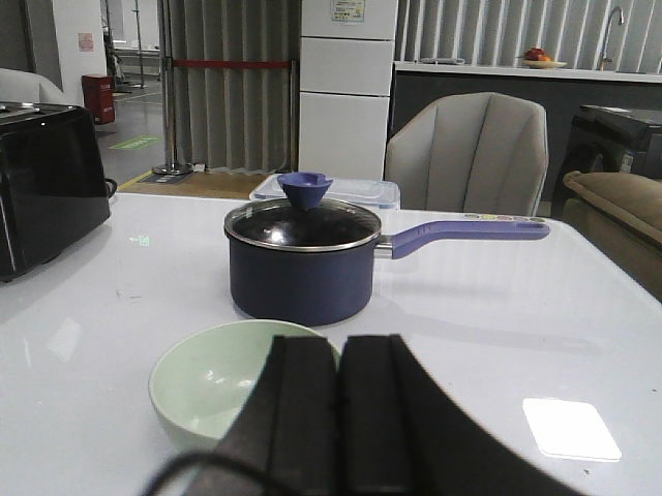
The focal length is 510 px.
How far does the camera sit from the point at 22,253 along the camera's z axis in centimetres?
58.0

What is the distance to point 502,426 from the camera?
1.321ft

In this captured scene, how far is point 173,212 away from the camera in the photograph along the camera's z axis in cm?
86.3

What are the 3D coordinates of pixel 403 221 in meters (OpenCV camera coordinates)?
(0.131, -0.025, 0.871)

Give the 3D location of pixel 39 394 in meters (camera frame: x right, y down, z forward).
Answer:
(-0.232, 0.128, 0.415)

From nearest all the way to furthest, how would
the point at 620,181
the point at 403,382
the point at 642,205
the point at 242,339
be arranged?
the point at 403,382 → the point at 242,339 → the point at 642,205 → the point at 620,181

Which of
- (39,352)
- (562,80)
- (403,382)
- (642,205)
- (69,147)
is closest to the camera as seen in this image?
(403,382)

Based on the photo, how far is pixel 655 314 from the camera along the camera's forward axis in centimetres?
59.1

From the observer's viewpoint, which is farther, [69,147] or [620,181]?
[620,181]

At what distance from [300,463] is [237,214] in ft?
1.654

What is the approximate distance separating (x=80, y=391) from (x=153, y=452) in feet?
0.333

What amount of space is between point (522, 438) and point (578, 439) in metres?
0.044

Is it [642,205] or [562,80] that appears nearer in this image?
[642,205]

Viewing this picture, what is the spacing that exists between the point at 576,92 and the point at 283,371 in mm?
3534

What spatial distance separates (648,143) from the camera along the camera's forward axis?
1663mm

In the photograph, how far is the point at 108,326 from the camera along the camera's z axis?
0.516 m

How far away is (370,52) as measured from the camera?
10.367 ft

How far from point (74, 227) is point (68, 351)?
0.253 metres

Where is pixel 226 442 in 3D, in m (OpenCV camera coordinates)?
(-0.016, 0.032, 0.080)

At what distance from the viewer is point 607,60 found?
139.22 inches

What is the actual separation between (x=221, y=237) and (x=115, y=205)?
0.248 m

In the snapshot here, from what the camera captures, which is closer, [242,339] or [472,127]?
[242,339]

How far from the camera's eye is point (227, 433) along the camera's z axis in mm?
82
